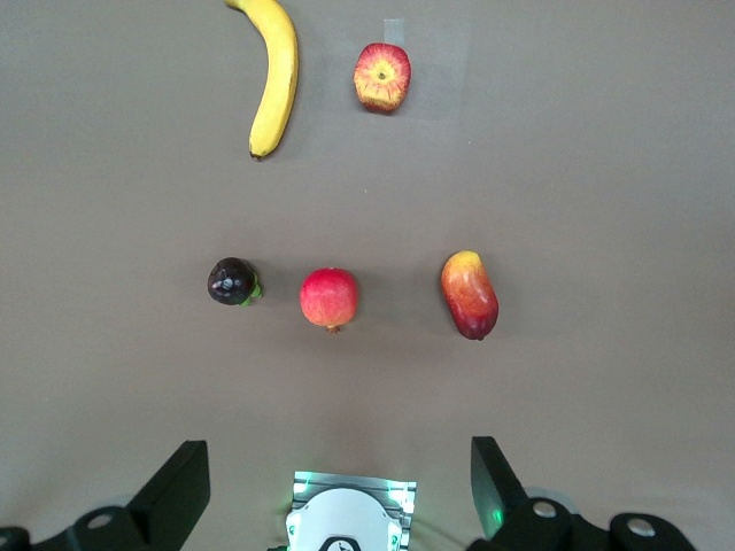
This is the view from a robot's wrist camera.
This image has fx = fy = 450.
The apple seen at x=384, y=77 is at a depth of 49.5 centimetres.
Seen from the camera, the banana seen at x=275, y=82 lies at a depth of 51.8 centimetres.
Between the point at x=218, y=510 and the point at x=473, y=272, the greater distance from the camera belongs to the point at x=218, y=510.
